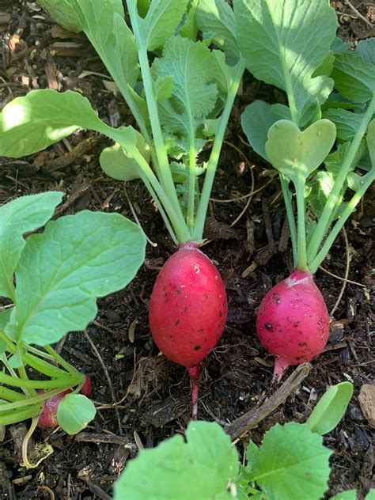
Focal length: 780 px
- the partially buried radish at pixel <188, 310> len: 6.9 centimeters
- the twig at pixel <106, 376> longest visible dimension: 4.6 centimeters
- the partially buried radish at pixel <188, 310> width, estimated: 3.1 centimeters
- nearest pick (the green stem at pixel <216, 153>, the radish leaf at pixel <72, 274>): The radish leaf
